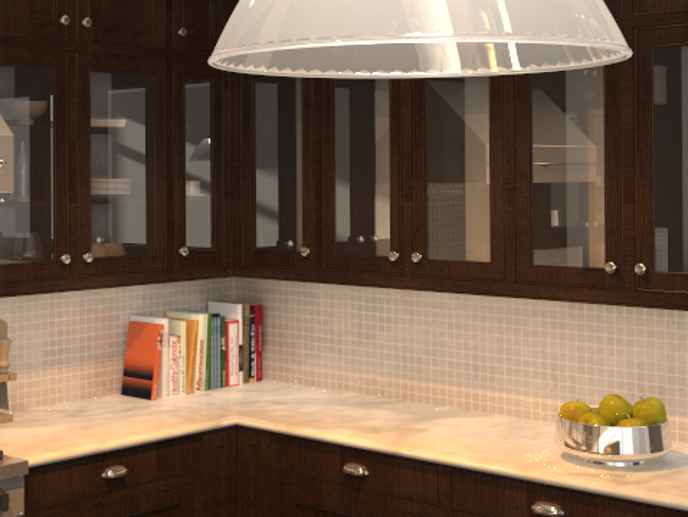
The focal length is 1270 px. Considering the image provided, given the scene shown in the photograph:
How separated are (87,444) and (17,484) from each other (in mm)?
305

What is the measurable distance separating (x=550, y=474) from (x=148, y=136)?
5.86 ft

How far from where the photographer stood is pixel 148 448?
4.02 meters

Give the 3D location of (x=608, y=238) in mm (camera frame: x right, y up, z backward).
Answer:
(753, 62, -3742)

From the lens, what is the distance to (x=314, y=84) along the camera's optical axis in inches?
174

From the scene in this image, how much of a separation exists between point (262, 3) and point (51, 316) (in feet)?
12.1

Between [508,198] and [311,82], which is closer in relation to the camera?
[508,198]

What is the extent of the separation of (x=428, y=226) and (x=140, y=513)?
129 cm

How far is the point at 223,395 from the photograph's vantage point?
185 inches

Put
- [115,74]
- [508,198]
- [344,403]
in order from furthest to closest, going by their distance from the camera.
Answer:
[344,403]
[115,74]
[508,198]

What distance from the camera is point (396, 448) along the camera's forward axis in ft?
12.7

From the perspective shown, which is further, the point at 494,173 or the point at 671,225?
the point at 494,173

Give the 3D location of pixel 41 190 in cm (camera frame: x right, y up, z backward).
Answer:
(-98, 22, -402)

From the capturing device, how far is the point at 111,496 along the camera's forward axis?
12.8ft

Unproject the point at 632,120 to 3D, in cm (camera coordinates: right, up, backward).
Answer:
(81, 39, -367)

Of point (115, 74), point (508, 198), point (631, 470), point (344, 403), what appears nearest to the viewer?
point (631, 470)

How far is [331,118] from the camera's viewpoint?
4375 millimetres

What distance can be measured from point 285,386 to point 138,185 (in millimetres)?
1039

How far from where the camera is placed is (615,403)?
12.0ft

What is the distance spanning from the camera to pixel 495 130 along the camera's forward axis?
396 cm

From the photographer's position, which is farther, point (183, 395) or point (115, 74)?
point (183, 395)

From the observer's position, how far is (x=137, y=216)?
14.3ft

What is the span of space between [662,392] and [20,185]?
2.08m
